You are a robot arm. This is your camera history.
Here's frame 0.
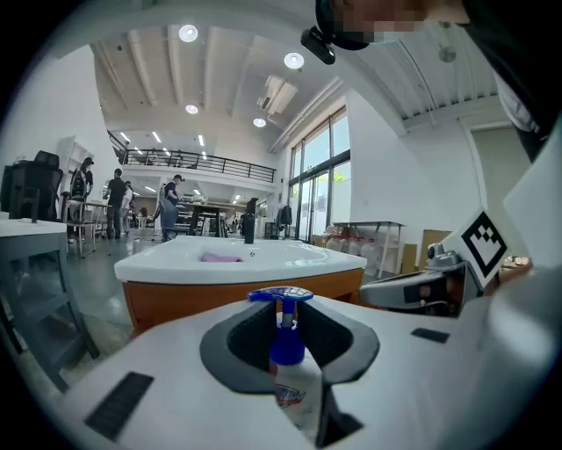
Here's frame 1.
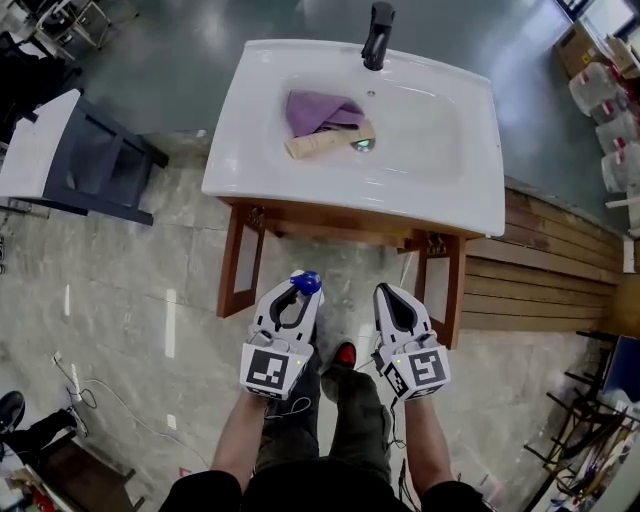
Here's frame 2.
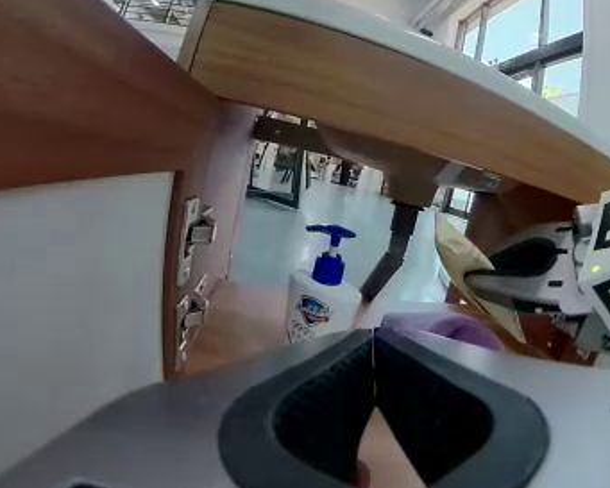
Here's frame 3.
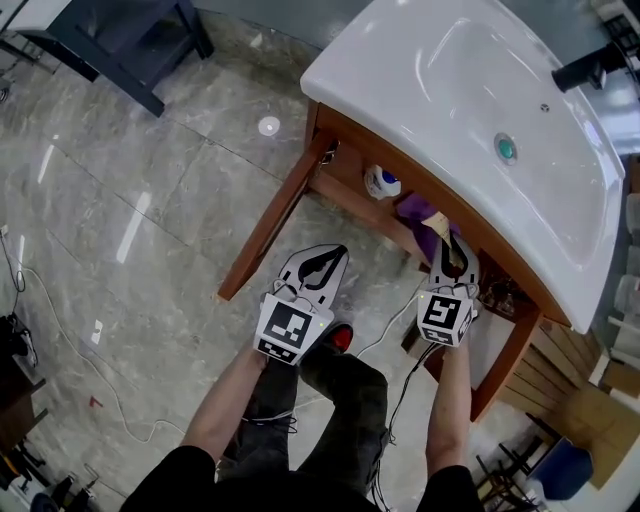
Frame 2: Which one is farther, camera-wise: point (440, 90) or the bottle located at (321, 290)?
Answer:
bottle located at (321, 290)
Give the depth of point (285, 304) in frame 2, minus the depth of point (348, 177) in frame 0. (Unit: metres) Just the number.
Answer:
-2.7
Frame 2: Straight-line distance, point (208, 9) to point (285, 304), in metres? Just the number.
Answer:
0.4
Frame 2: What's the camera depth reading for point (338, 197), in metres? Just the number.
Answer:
3.4
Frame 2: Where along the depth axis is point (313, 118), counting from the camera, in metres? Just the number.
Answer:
0.2
